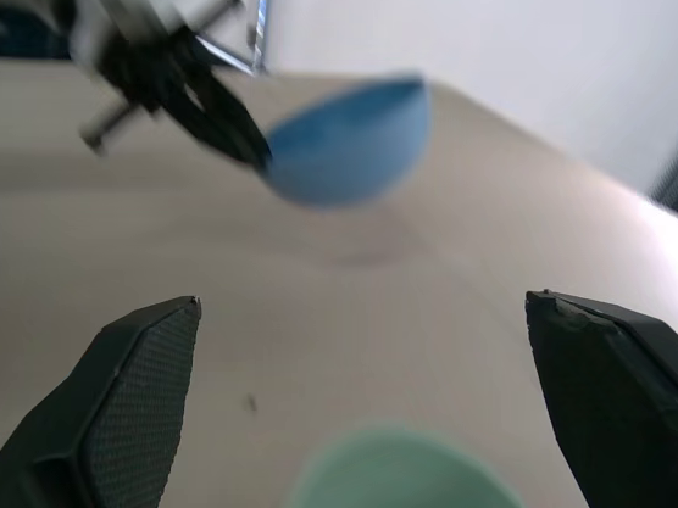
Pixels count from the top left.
- Estimate, in the real 3D scene, the distance from the spot at (x=499, y=123) to the spot at (x=104, y=394). No need to be exact.
- approx 33 inches
- Measured from the camera, is the spot at (x=198, y=56) farther than the spot at (x=499, y=123)? Yes or no?
- no
- I want to know how far the spot at (x=504, y=288) is from the camera. No need to be exact.
- 16 inches, roughly.
